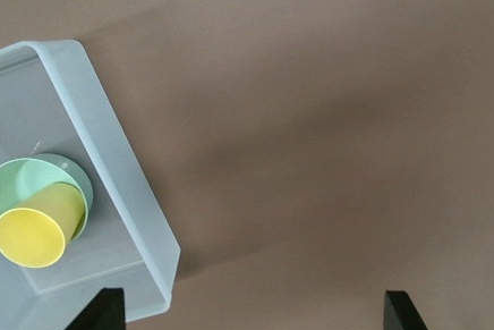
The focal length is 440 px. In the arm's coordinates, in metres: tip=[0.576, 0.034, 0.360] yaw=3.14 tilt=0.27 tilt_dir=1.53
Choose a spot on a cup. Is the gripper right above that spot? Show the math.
Cup: pixel (30, 237)
Spot straight below the gripper: (277, 74)
Gap right in the image ~ -0.272 m
Gap up in the image ~ -0.152 m
Image right, in the arm's axes = (cos(yaw), sin(yaw)) = (cos(3.14), sin(3.14)) = (-1.000, 0.002)
Image up, in the arm's axes = (-sin(yaw), cos(yaw)) = (-0.002, -1.000)
Move = gap right * image right + gap up * image up = -0.272 * (-1.000, 0.002) + (-0.152) * (-0.002, -1.000) = (0.272, 0.151) m
New position = tip + move = (0.576, 0.034) + (0.272, 0.151) = (0.848, 0.185) m
Length of the move = sqrt(0.272**2 + 0.151**2) = 0.311 m
Lined up (within 0.02 m)? 0.311 >= 0.02, so no
